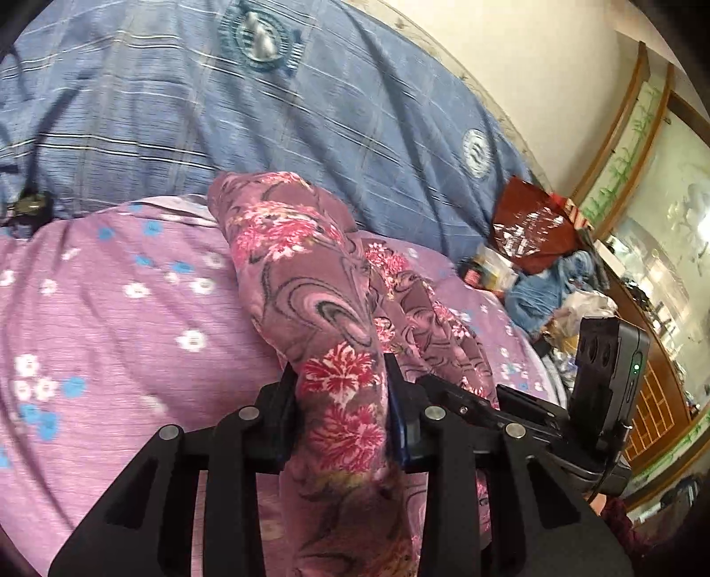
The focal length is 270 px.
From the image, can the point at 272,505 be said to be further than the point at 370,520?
Yes

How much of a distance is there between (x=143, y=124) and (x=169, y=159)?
0.064 meters

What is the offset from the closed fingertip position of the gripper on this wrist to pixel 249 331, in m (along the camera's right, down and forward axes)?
(-0.085, 0.004, 0.112)

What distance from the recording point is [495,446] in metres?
0.064

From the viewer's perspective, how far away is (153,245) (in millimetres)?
254

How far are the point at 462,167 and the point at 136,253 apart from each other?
61.7 cm

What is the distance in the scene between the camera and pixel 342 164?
0.398 m

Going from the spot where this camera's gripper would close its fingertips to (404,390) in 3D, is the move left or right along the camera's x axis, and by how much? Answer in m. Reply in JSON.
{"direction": "right", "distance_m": 0.023}

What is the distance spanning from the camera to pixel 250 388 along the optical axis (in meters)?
0.201

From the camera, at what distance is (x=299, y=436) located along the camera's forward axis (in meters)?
0.086

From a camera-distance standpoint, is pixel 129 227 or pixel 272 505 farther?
pixel 129 227

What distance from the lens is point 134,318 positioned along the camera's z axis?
0.188 metres

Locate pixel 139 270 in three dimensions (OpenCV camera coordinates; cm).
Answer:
(-20.6, -1.9, 22.3)

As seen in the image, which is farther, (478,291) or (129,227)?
(478,291)

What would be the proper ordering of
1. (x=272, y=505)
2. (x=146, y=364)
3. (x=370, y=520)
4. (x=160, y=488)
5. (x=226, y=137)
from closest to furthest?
(x=160, y=488)
(x=370, y=520)
(x=272, y=505)
(x=146, y=364)
(x=226, y=137)

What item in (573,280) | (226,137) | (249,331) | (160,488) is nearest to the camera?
(160,488)

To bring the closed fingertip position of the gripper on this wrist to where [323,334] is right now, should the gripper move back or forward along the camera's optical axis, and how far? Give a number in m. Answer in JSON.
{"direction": "back", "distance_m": 0.037}

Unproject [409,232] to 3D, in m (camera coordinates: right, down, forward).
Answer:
(0.138, -0.116, 0.530)

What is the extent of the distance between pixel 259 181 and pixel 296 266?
8.4 cm

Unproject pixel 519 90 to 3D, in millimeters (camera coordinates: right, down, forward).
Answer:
(754, -843, 733)

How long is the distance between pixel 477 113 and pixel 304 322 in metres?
0.708

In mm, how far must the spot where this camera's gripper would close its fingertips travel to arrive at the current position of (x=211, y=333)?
146

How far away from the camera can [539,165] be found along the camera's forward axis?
1.106 metres

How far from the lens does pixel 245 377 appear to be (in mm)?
207

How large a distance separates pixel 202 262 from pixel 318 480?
0.267m

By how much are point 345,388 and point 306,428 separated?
0.020 m

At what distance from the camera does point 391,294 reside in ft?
0.706
